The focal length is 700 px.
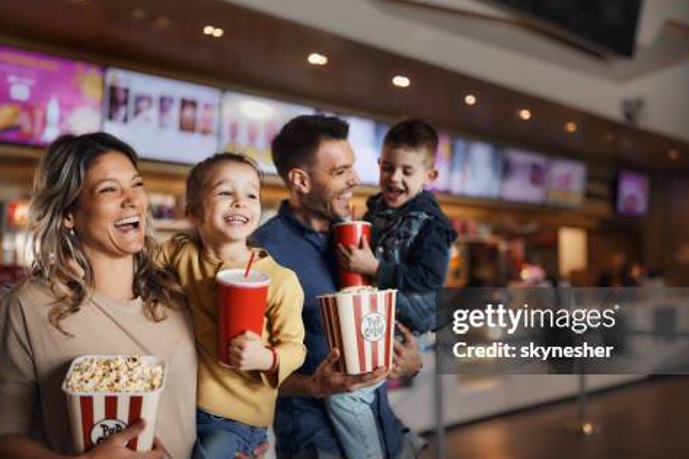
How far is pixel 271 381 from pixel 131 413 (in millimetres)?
290

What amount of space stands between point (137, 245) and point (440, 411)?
3546mm

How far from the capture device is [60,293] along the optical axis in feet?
3.79

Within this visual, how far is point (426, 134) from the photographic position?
1817 millimetres

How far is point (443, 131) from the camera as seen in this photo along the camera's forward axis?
23.6ft

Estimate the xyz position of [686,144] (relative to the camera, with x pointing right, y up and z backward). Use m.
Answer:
(4.08, 1.01, -8.34)

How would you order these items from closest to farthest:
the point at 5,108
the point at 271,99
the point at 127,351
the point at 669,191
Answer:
1. the point at 127,351
2. the point at 5,108
3. the point at 271,99
4. the point at 669,191

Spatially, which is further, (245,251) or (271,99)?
(271,99)

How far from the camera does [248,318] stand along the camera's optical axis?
1183 millimetres

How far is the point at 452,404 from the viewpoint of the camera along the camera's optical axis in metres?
5.40

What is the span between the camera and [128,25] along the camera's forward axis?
4.23 metres

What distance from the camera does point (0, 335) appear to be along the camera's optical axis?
1.13m

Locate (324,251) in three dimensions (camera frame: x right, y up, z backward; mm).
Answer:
(-47, -50, -1614)

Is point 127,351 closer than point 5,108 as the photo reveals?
Yes

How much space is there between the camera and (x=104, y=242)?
1.20 m

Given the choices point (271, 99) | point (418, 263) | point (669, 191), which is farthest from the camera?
point (669, 191)

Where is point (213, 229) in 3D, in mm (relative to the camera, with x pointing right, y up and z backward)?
(-245, 0, -1321)

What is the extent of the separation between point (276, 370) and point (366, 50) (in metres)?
3.68

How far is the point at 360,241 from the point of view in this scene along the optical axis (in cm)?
152

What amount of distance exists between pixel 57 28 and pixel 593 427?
472 cm

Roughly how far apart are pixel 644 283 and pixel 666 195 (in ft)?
9.01

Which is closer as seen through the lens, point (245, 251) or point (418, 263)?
point (245, 251)

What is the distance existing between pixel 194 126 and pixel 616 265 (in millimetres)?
6925
